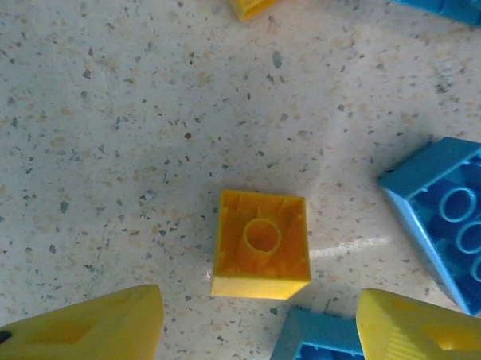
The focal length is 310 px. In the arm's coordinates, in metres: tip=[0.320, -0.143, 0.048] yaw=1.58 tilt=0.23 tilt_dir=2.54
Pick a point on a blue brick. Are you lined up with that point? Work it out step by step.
Blue brick: at (318, 354)
Going straight down, the gripper lands at: (253, 276)
Error right in the picture ≈ 0.027 m
Error up in the picture ≈ -0.039 m
Picture right, in the arm's axes = (cos(yaw), sin(yaw)) = (cos(1.58), sin(1.58)) = (-0.009, 1.000)
Picture up, in the arm's axes = (-sin(yaw), cos(yaw)) = (-1.000, -0.009)
Move = error right × picture right + error up × picture up = 0.027 × (-0.009, 1.000) + (-0.039) × (-1.000, -0.009) = (0.039, 0.027) m
New position = tip + move = (0.320, -0.143) + (0.039, 0.027) = (0.359, -0.116) m
Distance to move = √(0.039² + 0.027²) = 0.047 m
Lined up (within 0.02 m)? 0.047 ≥ 0.02, so no
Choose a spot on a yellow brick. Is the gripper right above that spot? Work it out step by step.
Yellow brick: at (262, 254)
Going straight down, the gripper lands at: (253, 276)
Error right in the picture ≈ 0.003 m
Error up in the picture ≈ 0.009 m
Picture right, in the arm's axes = (cos(yaw), sin(yaw)) = (cos(1.58), sin(1.58)) = (-0.009, 1.000)
Picture up, in the arm's axes = (-sin(yaw), cos(yaw)) = (-1.000, -0.009)
Move = error right × picture right + error up × picture up = 0.003 × (-0.009, 1.000) + 0.009 × (-1.000, -0.009) = (-0.009, 0.003) m
New position = tip + move = (0.320, -0.143) + (-0.009, 0.003) = (0.311, -0.140) m
Distance to move = √((-0.009)² + 0.003²) = 0.009 m
Lined up (within 0.02 m)? 0.009 < 0.02, so yes
